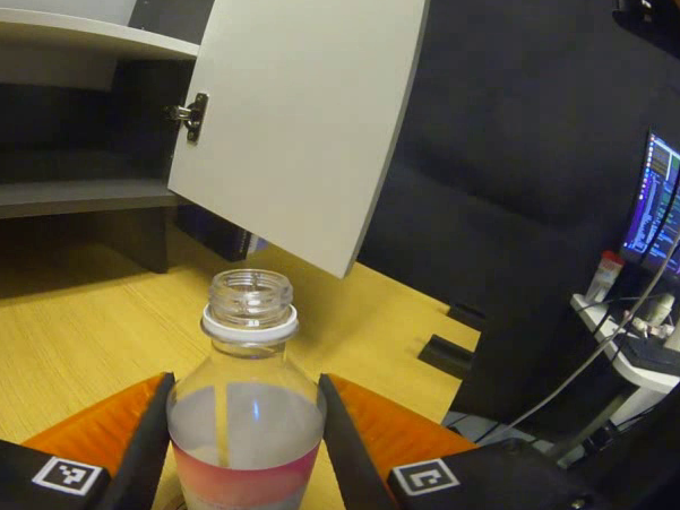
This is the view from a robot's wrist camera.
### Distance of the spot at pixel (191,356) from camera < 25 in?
yes

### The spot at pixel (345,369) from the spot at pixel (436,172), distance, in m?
The distance is about 0.868 m.

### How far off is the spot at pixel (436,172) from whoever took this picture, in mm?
The camera is 1075 mm from the spot at pixel (436,172).

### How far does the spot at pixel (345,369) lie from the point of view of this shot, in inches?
Approximately 14.7 in.

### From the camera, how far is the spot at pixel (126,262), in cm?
Close to 41.2 cm.

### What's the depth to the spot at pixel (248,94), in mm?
Roughly 300 mm from the viewpoint.

